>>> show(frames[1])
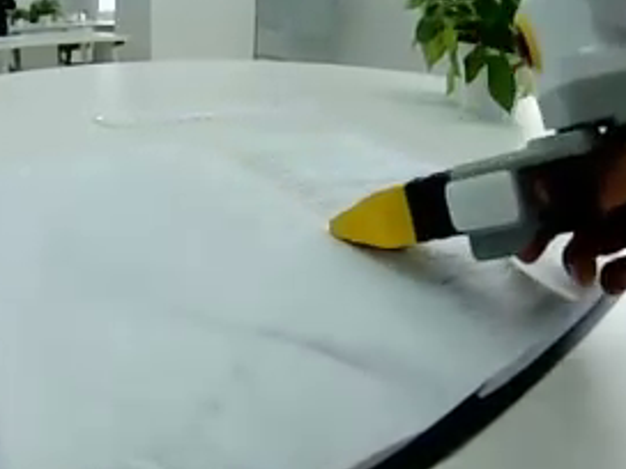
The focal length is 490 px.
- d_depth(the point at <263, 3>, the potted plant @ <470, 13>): 271.6 centimeters
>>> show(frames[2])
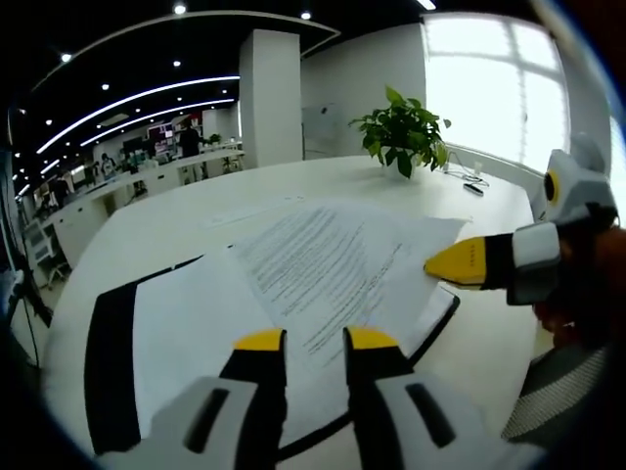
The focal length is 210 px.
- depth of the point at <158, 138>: 328.1 centimeters
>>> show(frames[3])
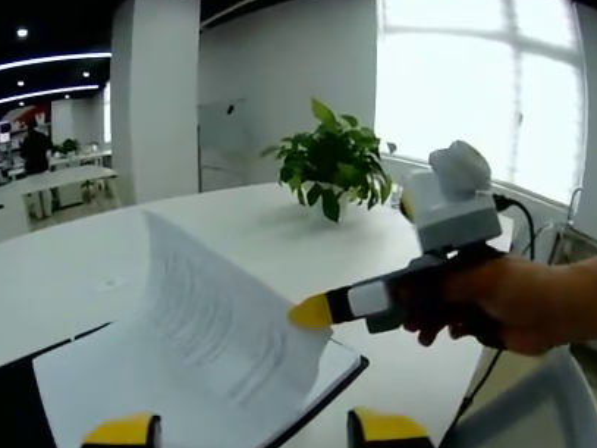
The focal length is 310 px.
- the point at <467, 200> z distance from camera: 19.2 centimeters
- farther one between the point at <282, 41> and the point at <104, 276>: the point at <282, 41>
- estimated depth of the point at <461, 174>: 18.9 centimeters
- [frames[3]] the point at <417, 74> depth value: 218.4 centimeters
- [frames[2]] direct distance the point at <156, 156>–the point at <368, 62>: 415.4 centimeters
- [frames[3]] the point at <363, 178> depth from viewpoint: 88.0 centimeters
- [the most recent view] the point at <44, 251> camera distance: 63.0 centimeters
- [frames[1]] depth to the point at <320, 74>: 105.0 centimeters
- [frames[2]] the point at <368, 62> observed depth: 207.5 centimeters
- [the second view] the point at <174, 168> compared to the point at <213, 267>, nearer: the point at <213, 267>
